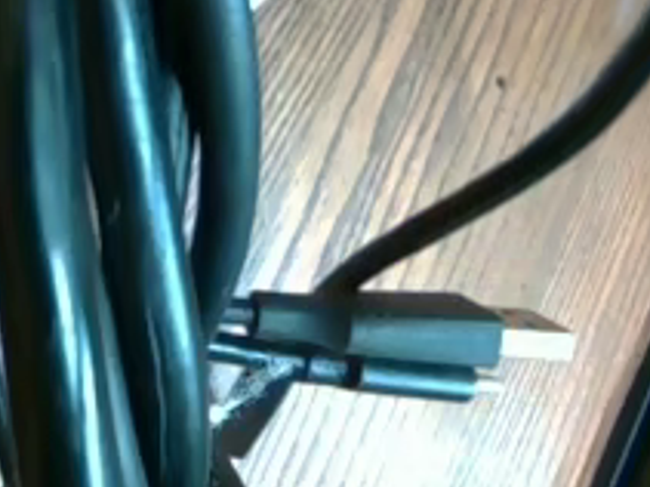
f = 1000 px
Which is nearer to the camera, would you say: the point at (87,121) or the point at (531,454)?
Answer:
The point at (87,121).
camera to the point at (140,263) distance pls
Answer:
6.1 cm.
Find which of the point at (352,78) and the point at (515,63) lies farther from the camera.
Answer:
The point at (515,63).
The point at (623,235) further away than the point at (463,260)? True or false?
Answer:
True.
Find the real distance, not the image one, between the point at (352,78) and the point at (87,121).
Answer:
16.2 cm.
